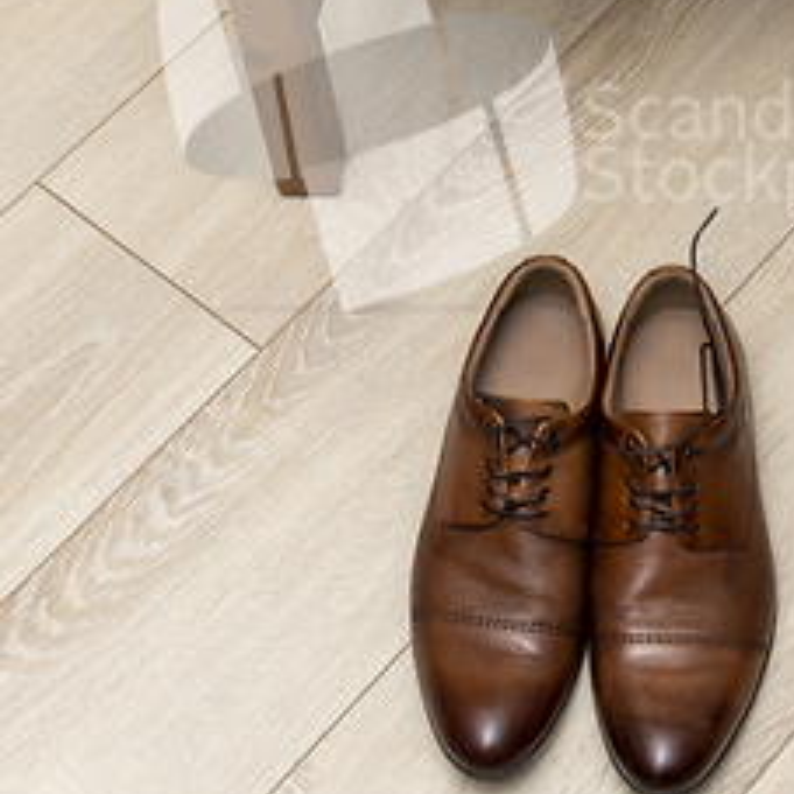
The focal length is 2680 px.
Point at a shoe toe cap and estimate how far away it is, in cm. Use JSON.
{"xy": [673, 711], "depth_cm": 140.8}
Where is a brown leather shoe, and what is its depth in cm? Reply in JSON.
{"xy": [676, 543], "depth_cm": 145.3}
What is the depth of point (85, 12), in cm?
178.1
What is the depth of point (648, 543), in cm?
145.3
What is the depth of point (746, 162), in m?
1.67
